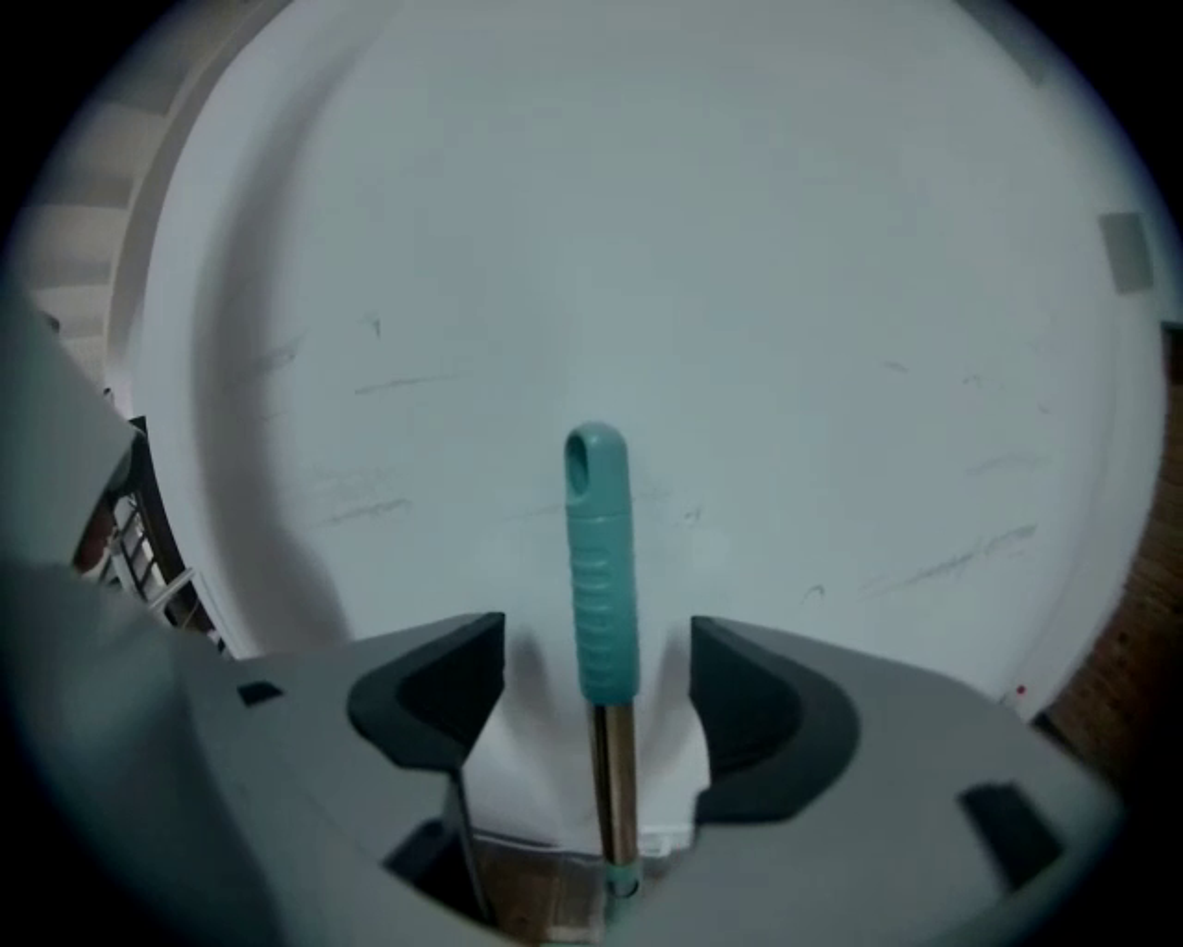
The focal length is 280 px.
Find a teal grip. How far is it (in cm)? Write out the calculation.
Pixel: (597, 491)
Edges: (572, 565), (633, 562)
Span in pixels = sqrt((633 - 572)^2 + (565 - 562)^2) = 61 px
Actual span ≈ 2.0 cm
Depth = focal length * actual span / span in pixels = 280 * 2.0 / 61 = 9.2 cm
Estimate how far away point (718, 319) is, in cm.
9.8
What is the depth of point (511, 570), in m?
0.13
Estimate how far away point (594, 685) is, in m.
0.09
